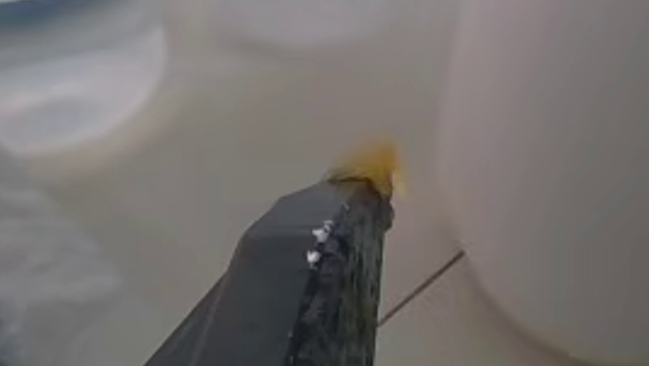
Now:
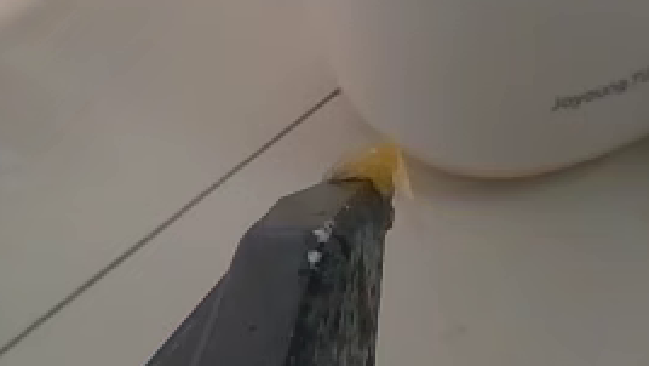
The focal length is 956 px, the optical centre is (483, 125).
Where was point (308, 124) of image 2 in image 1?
[424, 290]
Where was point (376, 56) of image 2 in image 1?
[517, 245]
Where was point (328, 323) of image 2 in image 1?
on the gripper
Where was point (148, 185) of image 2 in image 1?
hidden
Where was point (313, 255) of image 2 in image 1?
on the gripper
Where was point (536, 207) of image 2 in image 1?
out of view
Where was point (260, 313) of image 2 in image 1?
on the gripper
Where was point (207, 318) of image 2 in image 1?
on the gripper
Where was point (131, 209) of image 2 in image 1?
out of view
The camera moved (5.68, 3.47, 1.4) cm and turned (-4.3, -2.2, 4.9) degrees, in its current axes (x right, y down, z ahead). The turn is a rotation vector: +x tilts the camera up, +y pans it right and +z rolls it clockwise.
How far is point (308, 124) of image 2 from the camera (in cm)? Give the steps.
In image 1: (424, 290)
Lens distortion: small
Without the rotation = (424, 290) rotated by (4.3, 2.2, -4.9) degrees = (472, 220)
Disparity in x = 472 - 308 = 164 px
Pixels from centre = 472 - 483 = -11 px
Depth = (focal length × move right - pixels from centre × move ahead) / disparity = (956 × 5.68 - (-11) × 1.4) / 164 = (5430.08 - (-15.4)) / 164 = 5445.48 / 164 = 33.2 cm
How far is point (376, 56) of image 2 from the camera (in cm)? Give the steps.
In image 1: (517, 245)
Lens distortion: small
Without the rotation = (517, 245) rotated by (4.3, 2.2, -4.9) degrees = (560, 168)
Disparity in x = 560 - 376 = 184 px
Pixels from centre = 560 - 483 = 77 px
Depth = (focal length × move right - pixels from centre × move ahead) / disparity = (956 × 5.68 - 77 × 1.4) / 184 = (5430.08 - 107.8) / 184 = 5322.28 / 184 = 28.9 cm
